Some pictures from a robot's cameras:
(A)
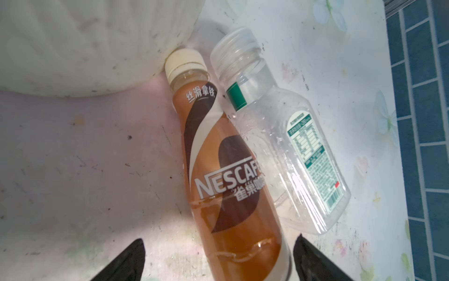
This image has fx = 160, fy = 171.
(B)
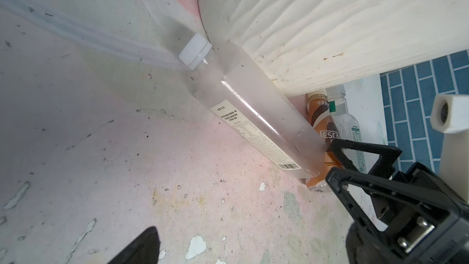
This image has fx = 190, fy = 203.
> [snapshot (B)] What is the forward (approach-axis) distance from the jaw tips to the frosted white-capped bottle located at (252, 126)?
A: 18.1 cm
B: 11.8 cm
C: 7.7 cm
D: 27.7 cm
B
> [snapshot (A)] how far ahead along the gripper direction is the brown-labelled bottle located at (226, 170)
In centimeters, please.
1.8 cm.
